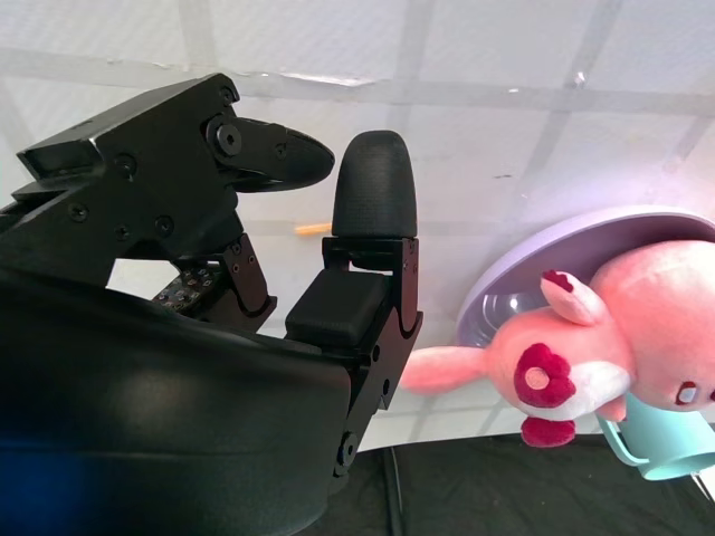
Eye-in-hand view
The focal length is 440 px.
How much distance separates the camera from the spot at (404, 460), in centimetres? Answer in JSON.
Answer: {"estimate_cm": 85.9}
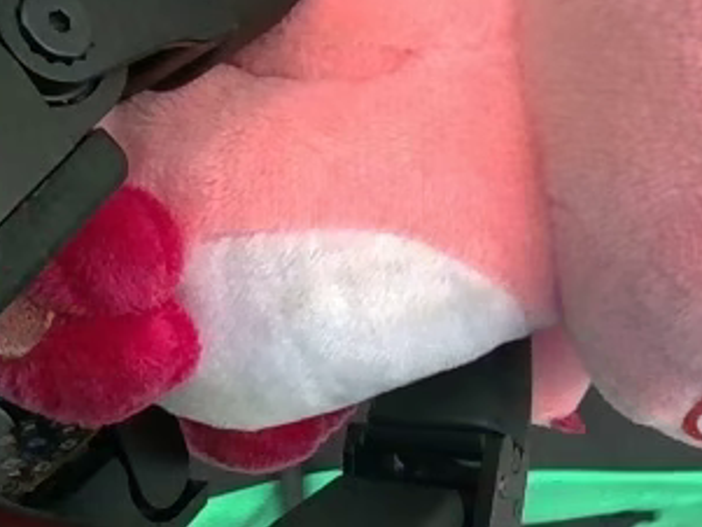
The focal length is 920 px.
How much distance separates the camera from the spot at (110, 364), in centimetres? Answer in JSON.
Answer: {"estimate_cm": 9.4}
